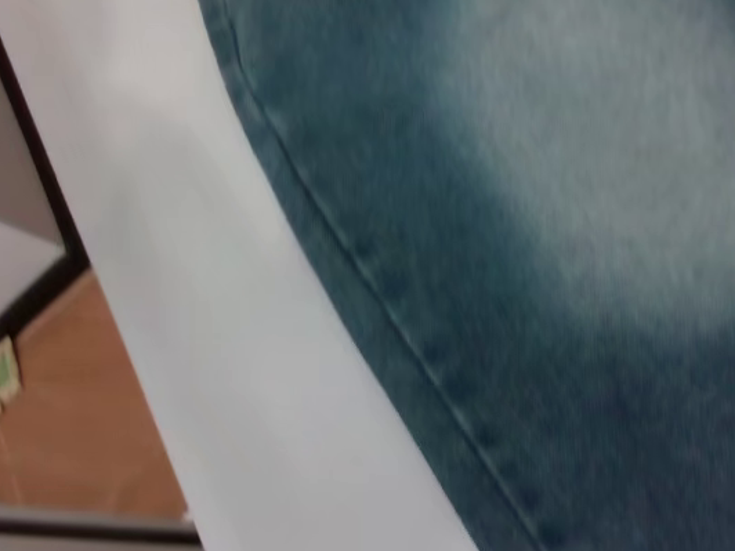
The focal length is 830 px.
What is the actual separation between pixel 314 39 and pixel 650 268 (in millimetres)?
170

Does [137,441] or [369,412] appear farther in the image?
[137,441]

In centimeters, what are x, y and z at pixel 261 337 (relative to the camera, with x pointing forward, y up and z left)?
(31.5, -2.3, 4.0)

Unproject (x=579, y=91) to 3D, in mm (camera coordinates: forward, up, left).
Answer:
(279, 61, -70)

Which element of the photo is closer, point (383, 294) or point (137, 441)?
point (383, 294)

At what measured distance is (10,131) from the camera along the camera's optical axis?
4.544ft

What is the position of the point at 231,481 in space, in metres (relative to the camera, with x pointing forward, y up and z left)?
(0.303, -0.075, 0.049)

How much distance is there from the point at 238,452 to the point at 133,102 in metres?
0.181

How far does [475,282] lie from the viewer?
0.276 meters

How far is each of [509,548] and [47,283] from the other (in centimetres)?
120.7

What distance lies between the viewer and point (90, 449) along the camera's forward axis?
1.197 m

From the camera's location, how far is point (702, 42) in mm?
263

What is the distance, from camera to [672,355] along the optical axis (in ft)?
0.784

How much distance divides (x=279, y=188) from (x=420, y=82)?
0.226 ft

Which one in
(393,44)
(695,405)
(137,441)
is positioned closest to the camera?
(695,405)

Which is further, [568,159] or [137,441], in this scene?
[137,441]

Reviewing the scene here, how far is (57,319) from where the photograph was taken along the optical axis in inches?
51.76

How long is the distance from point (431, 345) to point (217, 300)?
3.88 inches

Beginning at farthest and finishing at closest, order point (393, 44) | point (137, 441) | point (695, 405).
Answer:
point (137, 441), point (393, 44), point (695, 405)

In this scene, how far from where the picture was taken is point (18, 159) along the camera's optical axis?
1347 millimetres

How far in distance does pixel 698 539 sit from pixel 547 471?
0.143 ft

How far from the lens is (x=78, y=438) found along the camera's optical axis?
1216 millimetres

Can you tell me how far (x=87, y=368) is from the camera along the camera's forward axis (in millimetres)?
1247
